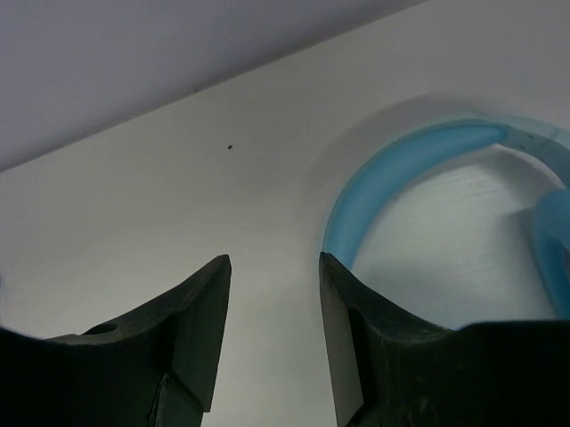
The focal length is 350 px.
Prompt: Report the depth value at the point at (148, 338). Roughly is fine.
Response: 0.07 m

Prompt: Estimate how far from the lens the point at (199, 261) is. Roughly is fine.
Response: 0.33 m

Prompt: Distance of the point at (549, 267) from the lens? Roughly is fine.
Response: 0.23 m

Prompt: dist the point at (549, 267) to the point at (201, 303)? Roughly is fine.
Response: 0.24 m

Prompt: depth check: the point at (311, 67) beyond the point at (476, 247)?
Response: Yes

